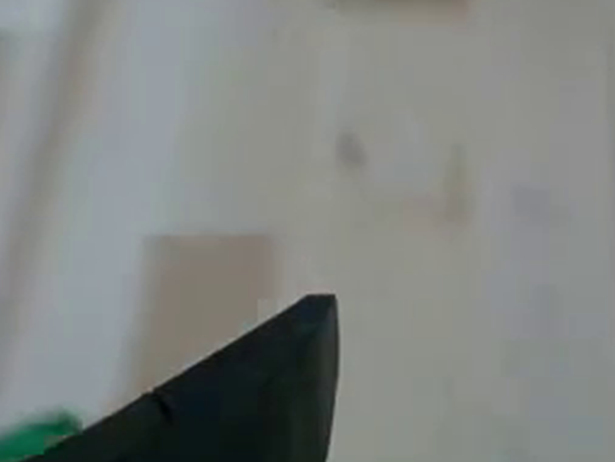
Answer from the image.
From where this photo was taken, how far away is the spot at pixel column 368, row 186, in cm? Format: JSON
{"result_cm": 22.2}
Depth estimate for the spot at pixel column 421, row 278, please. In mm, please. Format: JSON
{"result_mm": 208}
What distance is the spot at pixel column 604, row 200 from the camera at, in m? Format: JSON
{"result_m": 0.203}
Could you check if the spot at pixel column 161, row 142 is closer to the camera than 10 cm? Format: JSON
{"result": false}
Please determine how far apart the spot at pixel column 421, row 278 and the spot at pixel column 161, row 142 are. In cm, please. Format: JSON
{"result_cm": 8.9}
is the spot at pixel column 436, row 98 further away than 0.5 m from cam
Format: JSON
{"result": false}
